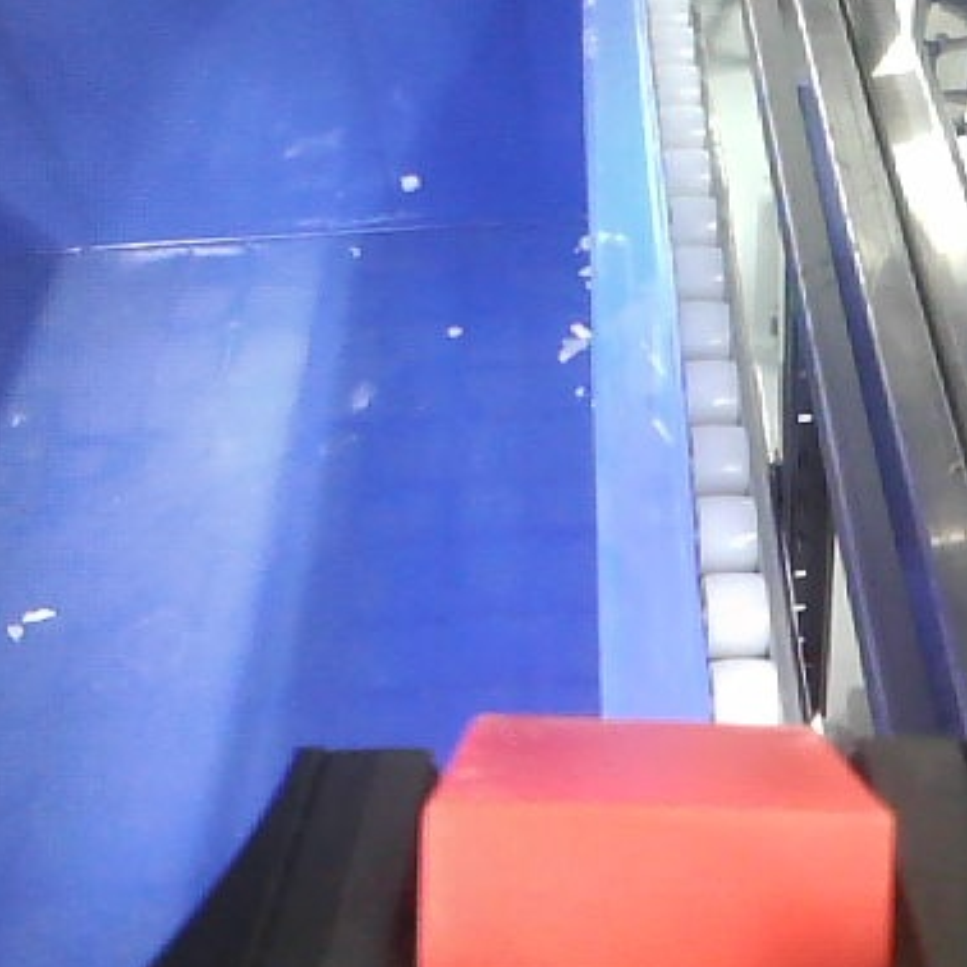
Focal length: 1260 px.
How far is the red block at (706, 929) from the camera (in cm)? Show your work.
Physical size ≈ 3.2 cm
Opposite edges: (420, 929), (888, 929)
Size in the image = 888 - 420 = 468 px
Depth = focal length · physical size / size in the image = 1260 · 3.2 / 468 = 8.6 cm
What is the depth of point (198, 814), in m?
0.39
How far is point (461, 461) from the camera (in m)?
0.48
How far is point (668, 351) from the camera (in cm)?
27.4
